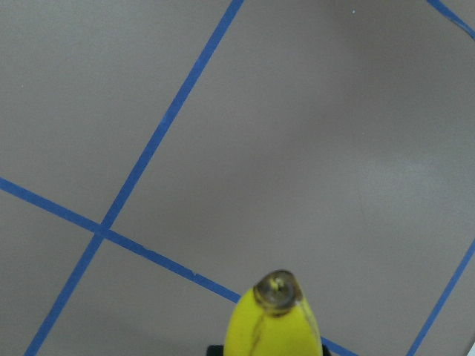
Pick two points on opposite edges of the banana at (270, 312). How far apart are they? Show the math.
Real span ≈ 3.0 cm
Endpoints: (232, 312), (312, 312)
Span in the image = 312 - 232 = 80 px
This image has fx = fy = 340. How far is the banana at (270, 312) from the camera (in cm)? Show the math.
Distance from the camera = focal length * real span / span in the image = 340 * 3.0 / 80 = 12.8 cm
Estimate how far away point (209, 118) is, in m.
0.347
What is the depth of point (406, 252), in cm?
40.9
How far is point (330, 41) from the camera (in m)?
0.362
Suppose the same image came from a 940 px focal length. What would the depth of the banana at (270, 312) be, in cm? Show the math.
Distance from the camera = focal length * real span / span in the image = 940 * 3.0 / 80 = 35.2 cm
